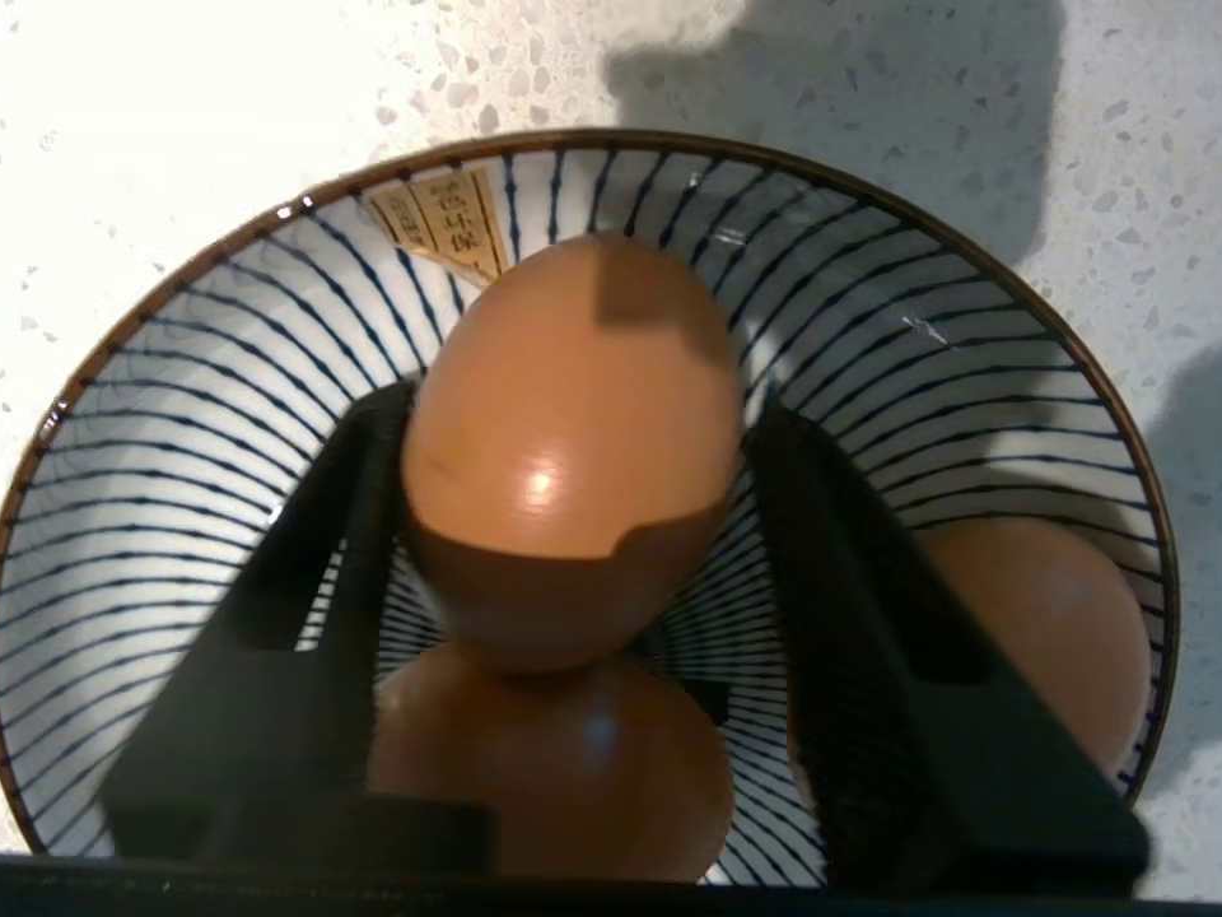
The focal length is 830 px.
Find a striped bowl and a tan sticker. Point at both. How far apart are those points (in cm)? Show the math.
Striped bowl: at (900, 339), depth: about 13.3 cm
Tan sticker: at (435, 212), depth: about 11.6 cm
Gap in the image plane: about 7.5 cm
Depth gap = 13.3 - 11.6 = 1.7 cm
Total distance = sqrt(gap in the image plane^2 + depth gap^2) = sqrt(7.5^2 + 1.7^2) = 7.7 cm
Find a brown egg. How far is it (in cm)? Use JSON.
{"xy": [572, 437], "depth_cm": 9.4}
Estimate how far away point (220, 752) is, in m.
0.072
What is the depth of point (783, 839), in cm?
16.7
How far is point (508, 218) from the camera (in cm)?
11.9
